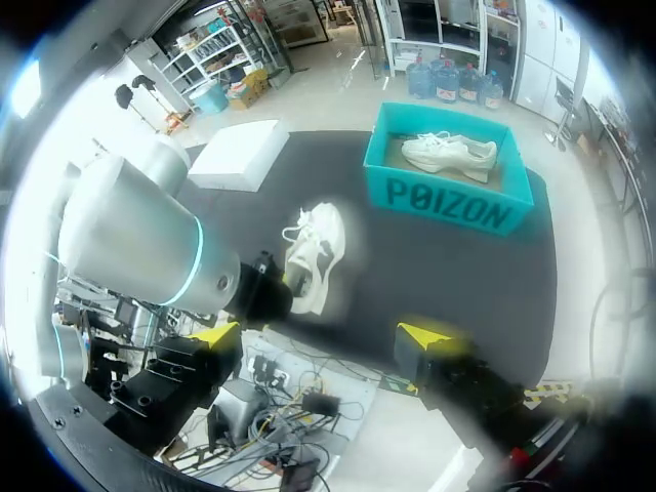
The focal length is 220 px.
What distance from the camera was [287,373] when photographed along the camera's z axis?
1061mm

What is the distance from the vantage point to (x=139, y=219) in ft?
0.352

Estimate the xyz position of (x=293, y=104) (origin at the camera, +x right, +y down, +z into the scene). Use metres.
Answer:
(-0.345, -1.825, 2.274)

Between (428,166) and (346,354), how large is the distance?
0.547 metres

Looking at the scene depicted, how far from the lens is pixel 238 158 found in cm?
68.3

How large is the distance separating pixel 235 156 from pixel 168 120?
16.167 feet

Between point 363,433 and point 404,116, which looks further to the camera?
point 363,433

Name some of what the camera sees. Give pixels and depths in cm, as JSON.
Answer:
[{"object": "shoebox", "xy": [451, 190], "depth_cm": 38.4}]

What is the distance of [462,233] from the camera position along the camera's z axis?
0.467 metres

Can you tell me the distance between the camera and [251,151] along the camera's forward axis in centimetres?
67.3

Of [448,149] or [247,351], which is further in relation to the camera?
[247,351]

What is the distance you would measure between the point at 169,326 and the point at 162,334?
16.2cm

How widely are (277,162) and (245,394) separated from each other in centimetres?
116.4

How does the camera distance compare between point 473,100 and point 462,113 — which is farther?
point 473,100

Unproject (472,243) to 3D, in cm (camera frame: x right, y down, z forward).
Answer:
(38.1, -1.4, 45.0)

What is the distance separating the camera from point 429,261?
1.545ft

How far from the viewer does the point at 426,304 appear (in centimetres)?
43.8

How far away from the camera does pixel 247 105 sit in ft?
8.498
